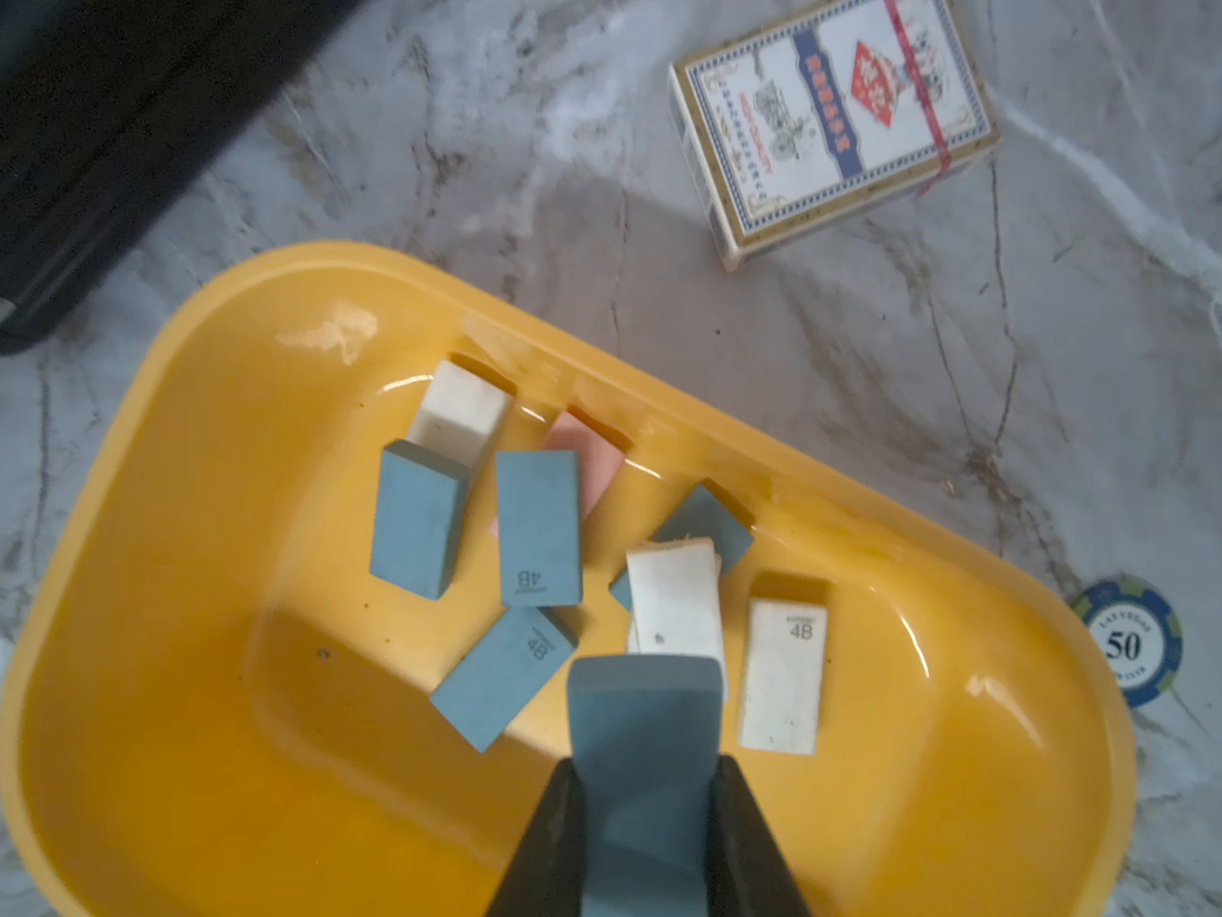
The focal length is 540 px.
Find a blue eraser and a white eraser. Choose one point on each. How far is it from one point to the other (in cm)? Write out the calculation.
Blue eraser: at (538, 553), depth ≈ 16.1 cm
White eraser: at (783, 656), depth ≈ 17.1 cm
Gap across the image ≈ 8.2 cm
Depth gap = 17.1 − 16.1 = 1.0 cm
Total distance = √(gap across the image² + depth gap²) = √(8.2² + 1.0²) = 8.3 cm
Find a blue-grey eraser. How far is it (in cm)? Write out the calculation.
Pixel: (506, 670)
Edges: (474, 646), (532, 697)
Apparent size = √((532 − 474)² + (697 − 646)²) = 77 px
Real size ≈ 2.4 cm
Depth = focal length × real size / apparent size = 540 × 2.4 / 77 = 16.8 cm
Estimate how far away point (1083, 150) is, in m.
0.182
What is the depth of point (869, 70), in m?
0.165
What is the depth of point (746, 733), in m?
0.171
